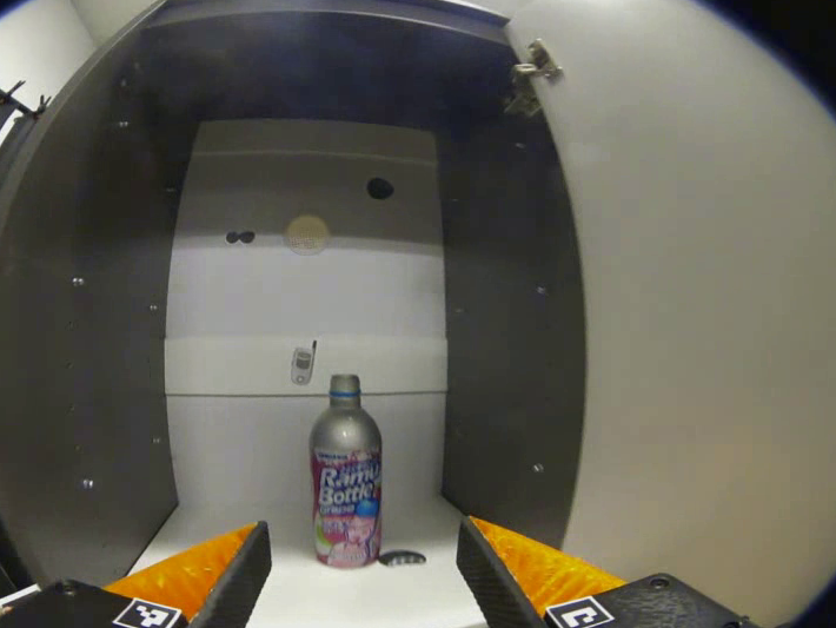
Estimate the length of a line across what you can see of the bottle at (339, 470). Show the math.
Physical span ≈ 5.6 cm
Endpoints: (312, 470), (380, 470)
Span in pixels = 380 - 312 = 68 px
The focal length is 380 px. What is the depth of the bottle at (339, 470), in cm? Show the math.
Depth = focal length * physical span / span in pixels = 380 * 5.6 / 68 = 31.3 cm
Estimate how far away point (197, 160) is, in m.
0.41
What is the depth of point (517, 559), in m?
0.10
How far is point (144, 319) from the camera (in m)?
0.33
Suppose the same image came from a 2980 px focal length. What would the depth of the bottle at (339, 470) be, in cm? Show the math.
Depth = focal length * physical span / span in pixels = 2980 * 5.6 / 68 = 245.4 cm
